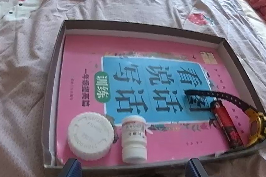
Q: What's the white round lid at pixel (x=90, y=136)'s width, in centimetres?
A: It's about 5.0 centimetres across.
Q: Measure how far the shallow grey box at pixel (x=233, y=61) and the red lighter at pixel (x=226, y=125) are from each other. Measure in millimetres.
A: Somewhere around 146 millimetres.
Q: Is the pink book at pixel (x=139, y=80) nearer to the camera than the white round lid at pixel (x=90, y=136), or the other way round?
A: the white round lid
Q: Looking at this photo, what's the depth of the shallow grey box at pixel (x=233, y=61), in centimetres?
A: It's 32.8 centimetres away.
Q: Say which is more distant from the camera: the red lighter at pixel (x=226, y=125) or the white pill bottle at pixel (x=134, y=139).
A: The red lighter is further away.
